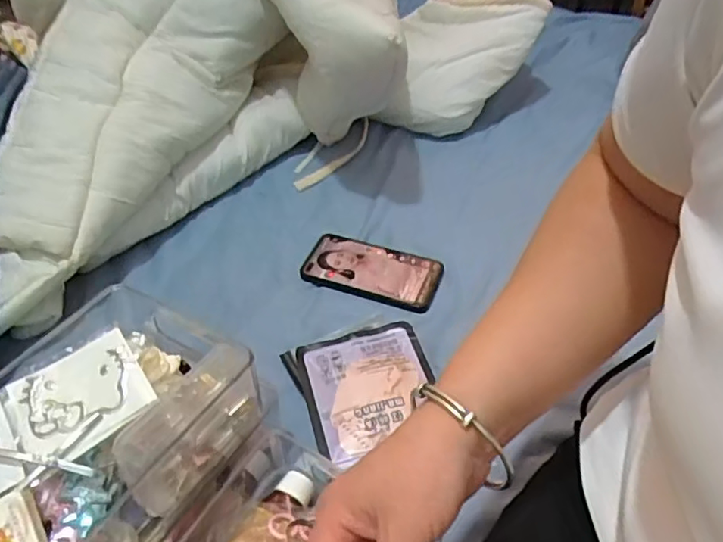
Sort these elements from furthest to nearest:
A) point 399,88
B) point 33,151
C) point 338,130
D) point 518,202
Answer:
point 338,130 → point 518,202 → point 399,88 → point 33,151

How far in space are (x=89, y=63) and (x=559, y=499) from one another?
63.8 centimetres

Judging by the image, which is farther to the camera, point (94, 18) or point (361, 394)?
point (94, 18)

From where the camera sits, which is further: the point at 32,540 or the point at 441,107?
the point at 441,107

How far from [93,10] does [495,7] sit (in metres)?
0.537

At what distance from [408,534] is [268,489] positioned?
245mm

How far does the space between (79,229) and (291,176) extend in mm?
293

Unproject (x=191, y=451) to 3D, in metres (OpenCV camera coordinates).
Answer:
(-0.121, 0.129, 0.429)

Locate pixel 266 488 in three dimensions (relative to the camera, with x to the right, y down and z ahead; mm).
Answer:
(-79, 182, 500)

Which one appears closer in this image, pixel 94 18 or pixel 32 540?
pixel 32 540

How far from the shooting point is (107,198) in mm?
612

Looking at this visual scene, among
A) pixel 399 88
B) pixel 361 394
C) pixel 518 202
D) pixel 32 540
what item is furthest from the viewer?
pixel 518 202

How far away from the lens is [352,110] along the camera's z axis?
701mm

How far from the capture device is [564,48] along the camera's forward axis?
3.468ft

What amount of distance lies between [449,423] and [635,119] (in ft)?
0.587

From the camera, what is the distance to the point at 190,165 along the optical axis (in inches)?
28.11

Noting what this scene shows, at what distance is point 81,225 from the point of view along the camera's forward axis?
0.596m

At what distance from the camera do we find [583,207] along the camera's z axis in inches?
13.56

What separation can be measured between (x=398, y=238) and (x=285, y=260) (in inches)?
5.30

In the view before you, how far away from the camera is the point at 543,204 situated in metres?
0.758

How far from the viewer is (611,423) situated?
0.368 metres

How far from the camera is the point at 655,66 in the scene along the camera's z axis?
11.14 inches

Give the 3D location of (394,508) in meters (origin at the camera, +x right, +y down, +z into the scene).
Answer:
(0.016, 0.114, 0.286)
